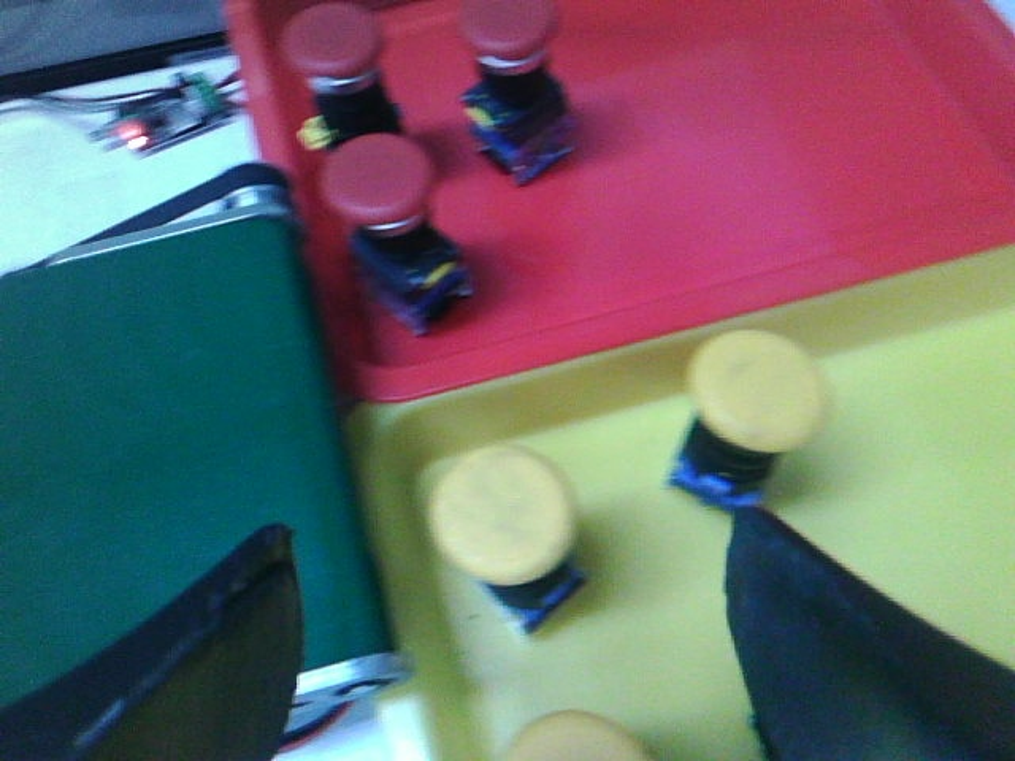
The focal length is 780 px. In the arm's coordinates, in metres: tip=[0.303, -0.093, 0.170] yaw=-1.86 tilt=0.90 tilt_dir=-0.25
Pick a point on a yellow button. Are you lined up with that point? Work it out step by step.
Yellow button: pixel (501, 506)
Spot straight below the gripper: (548, 716)
Error right in the picture ≈ -0.008 m
Error up in the picture ≈ 0.040 m
Picture right, in the arm's axes = (cos(yaw), sin(yaw)) = (cos(-1.86), sin(-1.86)) = (-0.285, -0.958)
Picture up, in the arm's axes = (-sin(yaw), cos(yaw)) = (0.958, -0.285)
Move = error right × picture right + error up × picture up = -0.008 × (-0.285, -0.958) + 0.040 × (0.958, -0.285) = (0.041, -0.004) m
New position = tip + move = (0.303, -0.093) + (0.041, -0.004) = (0.344, -0.097) m
Length of the move = √(0.041² + (-0.004)²) = 0.041 m
Lined up (within 0.02 m)? 0.041 ≥ 0.02, so no
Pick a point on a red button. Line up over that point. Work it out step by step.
Red button: pixel (333, 38)
Spot straight below the gripper: (548, 716)
Error right in the picture ≈ -0.068 m
Error up in the picture ≈ 0.220 m
Picture right, in the arm's axes = (cos(yaw), sin(yaw)) = (cos(-1.86), sin(-1.86)) = (-0.285, -0.958)
Picture up, in the arm's axes = (-sin(yaw), cos(yaw)) = (0.958, -0.285)
Move = error right × picture right + error up × picture up = -0.068 × (-0.285, -0.958) + 0.220 × (0.958, -0.285) = (0.230, 0.002) m
New position = tip + move = (0.303, -0.093) + (0.230, 0.002) = (0.533, -0.091) m
Length of the move = √(0.230² + 0.002²) = 0.230 m
Lined up before moving (within 0.02 m)? 0.230 ≥ 0.02, so no
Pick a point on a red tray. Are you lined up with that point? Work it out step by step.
Red tray: pixel (781, 151)
Spot straight below the gripper: (548, 716)
Error right in the picture ≈ 0.113 m
Error up in the picture ≈ 0.229 m
Picture right, in the arm's axes = (cos(yaw), sin(yaw)) = (cos(-1.86), sin(-1.86)) = (-0.285, -0.958)
Picture up, in the arm's axes = (-sin(yaw), cos(yaw)) = (0.958, -0.285)
Move = error right × picture right + error up × picture up = 0.113 × (-0.285, -0.958) + 0.229 × (0.958, -0.285) = (0.187, -0.174) m
New position = tip + move = (0.303, -0.093) + (0.187, -0.174) = (0.490, -0.267) m
Length of the move = √(0.187² + (-0.174)²) = 0.255 m
Lined up (within 0.02 m)? 0.255 ≥ 0.02, so no
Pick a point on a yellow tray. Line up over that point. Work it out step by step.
Yellow tray: pixel (904, 487)
Spot straight below the gripper: (548, 716)
Error right in the picture ≈ 0.130 m
Error up in the picture ≈ 0.072 m
Picture right, in the arm's axes = (cos(yaw), sin(yaw)) = (cos(-1.86), sin(-1.86)) = (-0.285, -0.958)
Picture up, in the arm's axes = (-sin(yaw), cos(yaw)) = (0.958, -0.285)
Move = error right × picture right + error up × picture up = 0.130 × (-0.285, -0.958) + 0.072 × (0.958, -0.285) = (0.032, -0.145) m
New position = tip + move = (0.303, -0.093) + (0.032, -0.145) = (0.335, -0.238) m
Length of the move = √(0.032² + (-0.145)²) = 0.148 m
Lined up before moving (within 0.02 m)? 0.148 ≥ 0.02, so no
